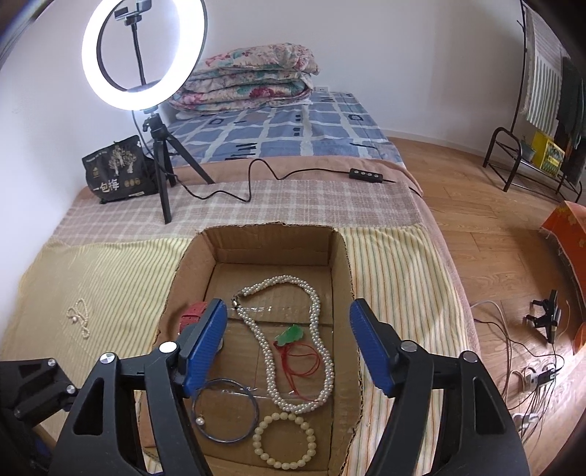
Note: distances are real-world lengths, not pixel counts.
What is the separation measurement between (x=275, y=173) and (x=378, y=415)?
0.44m

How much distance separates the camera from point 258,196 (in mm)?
401

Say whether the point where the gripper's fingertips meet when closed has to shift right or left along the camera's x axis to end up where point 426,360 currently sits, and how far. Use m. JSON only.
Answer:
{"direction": "right", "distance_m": 0.048}

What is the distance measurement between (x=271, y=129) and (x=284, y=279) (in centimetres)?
61.8

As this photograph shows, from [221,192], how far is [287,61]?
2.423ft

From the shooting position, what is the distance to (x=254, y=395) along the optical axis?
0.18 m

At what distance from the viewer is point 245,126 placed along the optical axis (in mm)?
746

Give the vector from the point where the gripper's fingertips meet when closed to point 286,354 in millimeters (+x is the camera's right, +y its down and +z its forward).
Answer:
(-3, 76, 80)

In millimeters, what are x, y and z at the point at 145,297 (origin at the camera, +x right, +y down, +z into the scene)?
(-203, 78, 267)

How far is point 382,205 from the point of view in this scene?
14.29 inches

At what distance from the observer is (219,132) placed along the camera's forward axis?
2.362 ft

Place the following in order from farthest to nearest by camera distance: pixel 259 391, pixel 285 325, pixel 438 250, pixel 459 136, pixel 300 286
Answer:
pixel 459 136
pixel 438 250
pixel 300 286
pixel 285 325
pixel 259 391

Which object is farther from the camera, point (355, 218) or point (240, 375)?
point (355, 218)

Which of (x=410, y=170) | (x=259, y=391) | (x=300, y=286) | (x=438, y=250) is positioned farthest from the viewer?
(x=410, y=170)

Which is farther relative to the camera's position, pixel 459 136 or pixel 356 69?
pixel 459 136

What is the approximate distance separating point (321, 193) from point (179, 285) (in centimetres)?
28.3

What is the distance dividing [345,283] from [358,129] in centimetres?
67.2

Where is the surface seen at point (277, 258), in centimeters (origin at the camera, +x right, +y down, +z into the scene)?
(-1.3, 1.9, 27.7)

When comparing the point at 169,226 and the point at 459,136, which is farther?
the point at 459,136

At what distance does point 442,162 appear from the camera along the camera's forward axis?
3.807ft

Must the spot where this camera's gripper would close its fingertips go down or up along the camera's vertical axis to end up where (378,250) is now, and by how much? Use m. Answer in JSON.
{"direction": "up", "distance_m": 0.027}

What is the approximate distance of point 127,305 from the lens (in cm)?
25.8

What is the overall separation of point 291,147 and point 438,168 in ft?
3.47

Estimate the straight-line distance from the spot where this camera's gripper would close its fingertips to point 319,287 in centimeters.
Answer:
13.2

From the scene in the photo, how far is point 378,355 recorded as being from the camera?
7.5 centimetres

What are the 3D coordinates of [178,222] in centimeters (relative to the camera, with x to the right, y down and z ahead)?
(-19.6, -3.8, 36.9)

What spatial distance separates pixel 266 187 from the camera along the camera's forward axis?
16.45 inches
